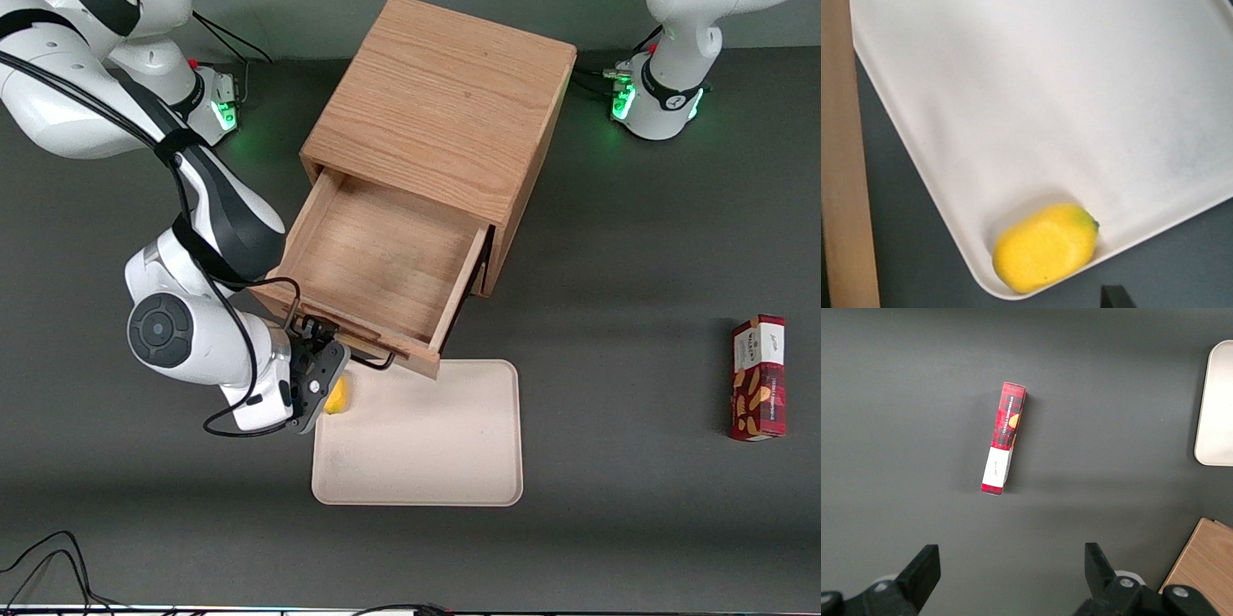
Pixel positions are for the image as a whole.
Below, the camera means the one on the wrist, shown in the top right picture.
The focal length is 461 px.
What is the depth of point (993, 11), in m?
0.376
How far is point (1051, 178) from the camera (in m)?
0.365
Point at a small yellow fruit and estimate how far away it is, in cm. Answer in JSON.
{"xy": [1045, 245], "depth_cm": 32.2}
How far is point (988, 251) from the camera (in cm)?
37.7
